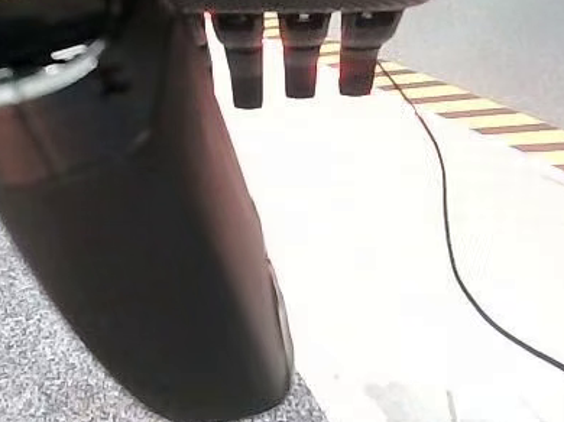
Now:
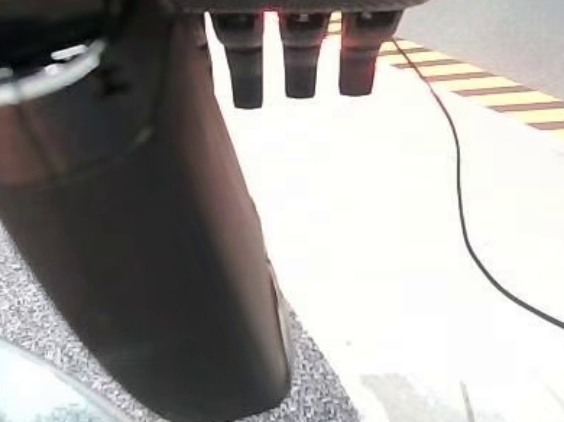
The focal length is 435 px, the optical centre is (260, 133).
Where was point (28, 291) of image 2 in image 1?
[5, 325]
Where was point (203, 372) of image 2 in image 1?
on the gripper
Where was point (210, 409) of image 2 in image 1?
on the gripper
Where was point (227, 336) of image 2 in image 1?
on the gripper
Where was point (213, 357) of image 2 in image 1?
on the gripper
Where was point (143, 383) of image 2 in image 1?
on the gripper
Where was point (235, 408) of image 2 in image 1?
on the gripper
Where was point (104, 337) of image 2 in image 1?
on the gripper
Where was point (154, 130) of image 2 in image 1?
on the gripper
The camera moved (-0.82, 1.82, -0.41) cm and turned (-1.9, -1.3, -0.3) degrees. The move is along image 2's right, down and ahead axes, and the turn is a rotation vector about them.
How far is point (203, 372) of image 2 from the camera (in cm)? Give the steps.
Same point in image 1: it moves with the camera, so can't triangulate
Depth by eye ≈ 7.4 cm
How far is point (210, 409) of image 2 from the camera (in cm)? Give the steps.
Same point in image 1: it moves with the camera, so can't triangulate
Depth by eye ≈ 8.0 cm
